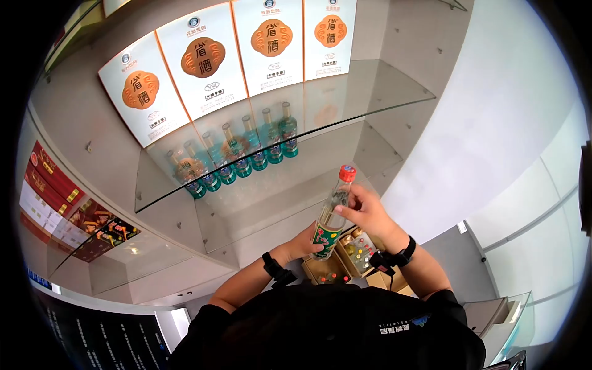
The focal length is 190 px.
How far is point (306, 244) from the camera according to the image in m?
0.43

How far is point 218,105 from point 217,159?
0.852 ft

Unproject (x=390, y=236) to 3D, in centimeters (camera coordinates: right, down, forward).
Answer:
(16.8, 9.6, 34.2)

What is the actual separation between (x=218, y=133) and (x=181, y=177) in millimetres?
221

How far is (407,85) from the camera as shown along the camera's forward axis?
0.64 metres

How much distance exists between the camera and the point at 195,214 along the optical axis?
2.344 ft

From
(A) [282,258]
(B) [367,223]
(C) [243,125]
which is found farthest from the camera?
(C) [243,125]

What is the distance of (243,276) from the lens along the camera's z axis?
1.304 feet

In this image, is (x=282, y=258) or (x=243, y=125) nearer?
(x=282, y=258)

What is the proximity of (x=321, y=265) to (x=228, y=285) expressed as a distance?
1350 mm

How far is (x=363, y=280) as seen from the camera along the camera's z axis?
4.681ft

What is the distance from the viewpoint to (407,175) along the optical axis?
90.1 cm

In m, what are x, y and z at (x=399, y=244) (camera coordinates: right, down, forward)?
(0.189, 0.114, 0.338)

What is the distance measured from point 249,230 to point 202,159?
66.3 centimetres

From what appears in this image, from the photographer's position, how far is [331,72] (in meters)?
0.53

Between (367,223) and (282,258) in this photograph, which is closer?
(367,223)

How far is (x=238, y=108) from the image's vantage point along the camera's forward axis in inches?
22.01

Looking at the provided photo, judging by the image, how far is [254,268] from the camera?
42.5 centimetres

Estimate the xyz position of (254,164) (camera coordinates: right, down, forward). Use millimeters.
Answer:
(-225, -107, 804)

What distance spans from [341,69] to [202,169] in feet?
1.99

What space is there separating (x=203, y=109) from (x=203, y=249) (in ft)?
1.67

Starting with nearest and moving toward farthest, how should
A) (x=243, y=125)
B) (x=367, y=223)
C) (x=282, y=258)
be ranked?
(x=367, y=223) → (x=282, y=258) → (x=243, y=125)
